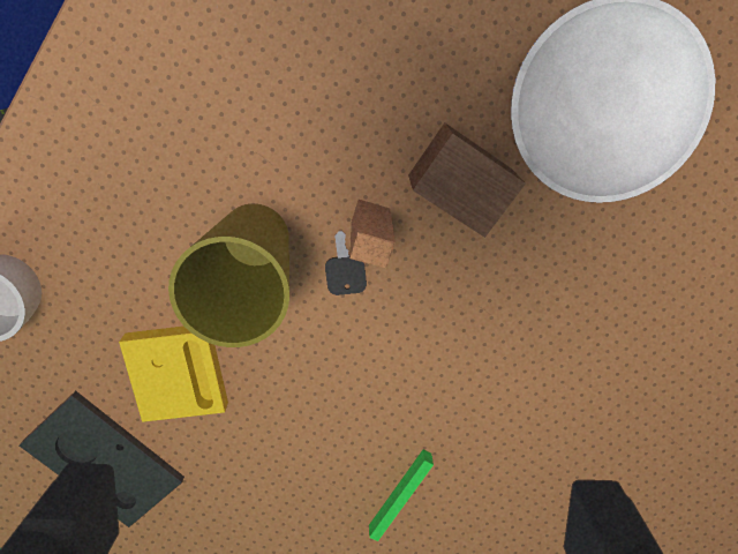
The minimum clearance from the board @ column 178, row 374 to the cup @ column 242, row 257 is 5.1 centimetres.
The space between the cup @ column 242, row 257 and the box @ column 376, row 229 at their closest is 3.7 centimetres.
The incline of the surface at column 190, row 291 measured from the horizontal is 84°.
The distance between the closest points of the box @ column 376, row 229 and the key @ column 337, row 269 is 0.9 centimetres.
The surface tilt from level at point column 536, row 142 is 41°.
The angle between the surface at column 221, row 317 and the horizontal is 84°.
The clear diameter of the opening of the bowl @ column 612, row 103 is 11.4 centimetres.
